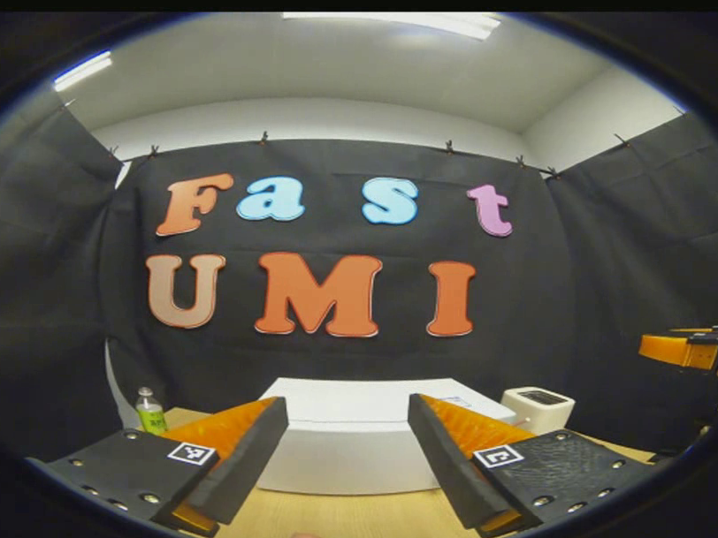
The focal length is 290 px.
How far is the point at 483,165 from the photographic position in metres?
1.007

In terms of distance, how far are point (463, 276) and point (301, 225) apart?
1.913ft

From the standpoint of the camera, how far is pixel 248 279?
855mm

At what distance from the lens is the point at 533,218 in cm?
102.2

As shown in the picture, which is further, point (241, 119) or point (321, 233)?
point (241, 119)

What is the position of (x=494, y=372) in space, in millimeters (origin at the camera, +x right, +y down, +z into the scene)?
(501, 415, 880)

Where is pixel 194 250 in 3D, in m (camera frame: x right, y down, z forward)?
(-0.570, -0.082, 0.868)

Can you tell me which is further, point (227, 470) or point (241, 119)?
point (241, 119)

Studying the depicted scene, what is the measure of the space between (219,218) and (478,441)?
1024 millimetres

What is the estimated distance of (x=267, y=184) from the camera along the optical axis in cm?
94.3

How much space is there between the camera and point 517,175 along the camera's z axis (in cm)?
102.1

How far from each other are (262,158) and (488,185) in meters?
0.897

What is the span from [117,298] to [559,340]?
1788mm

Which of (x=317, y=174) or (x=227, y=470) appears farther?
(x=317, y=174)

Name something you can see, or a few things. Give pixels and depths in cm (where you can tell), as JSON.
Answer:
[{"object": "wooden table", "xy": [349, 521]}, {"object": "green-labelled bottle", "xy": [151, 411], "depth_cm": 43.2}, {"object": "white microwave oven", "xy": [349, 437], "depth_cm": 37.1}]

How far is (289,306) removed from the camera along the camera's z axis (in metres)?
0.854

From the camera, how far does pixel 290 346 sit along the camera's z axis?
2.722ft

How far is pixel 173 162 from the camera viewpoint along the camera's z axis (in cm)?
98.2
